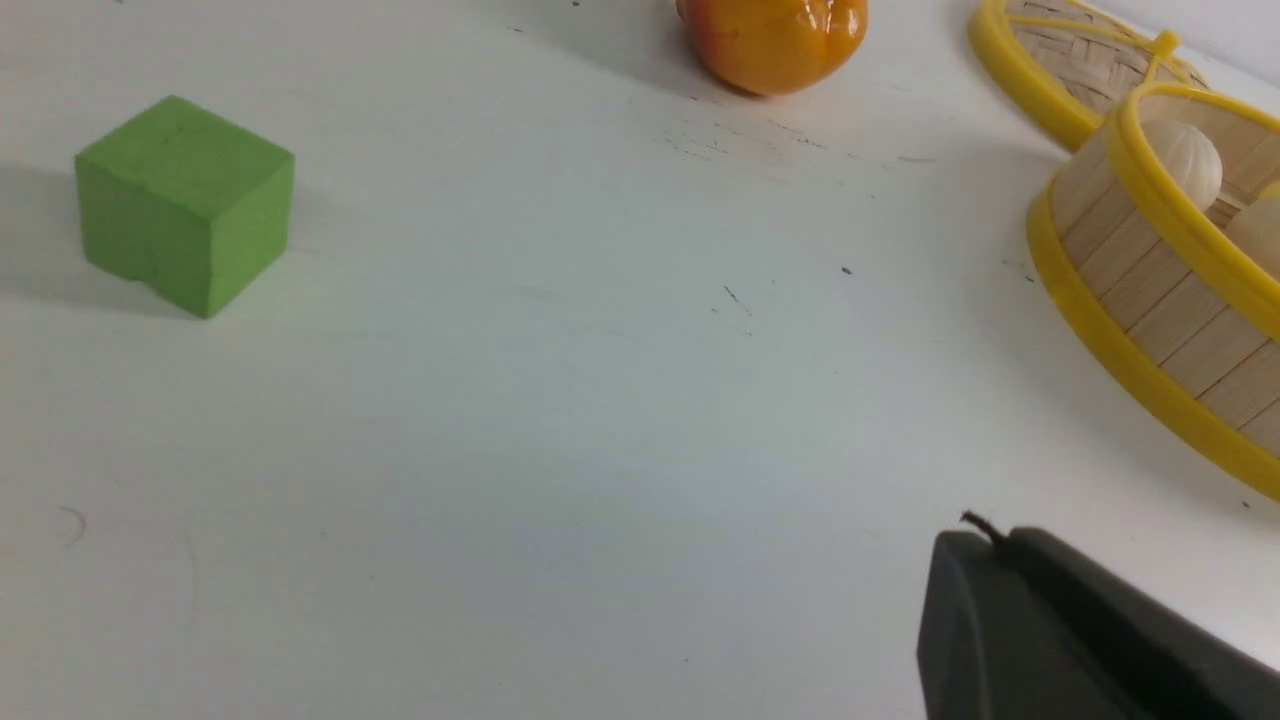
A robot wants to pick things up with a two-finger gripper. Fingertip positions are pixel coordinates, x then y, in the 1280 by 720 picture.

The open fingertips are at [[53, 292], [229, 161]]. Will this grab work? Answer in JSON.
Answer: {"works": true}

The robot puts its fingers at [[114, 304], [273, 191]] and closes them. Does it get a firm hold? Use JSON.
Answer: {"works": true}

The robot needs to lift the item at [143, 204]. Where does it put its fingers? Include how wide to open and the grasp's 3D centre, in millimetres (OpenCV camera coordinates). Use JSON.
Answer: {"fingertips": [[45, 196], [286, 316]], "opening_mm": 65, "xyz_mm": [-119, -29, 226]}

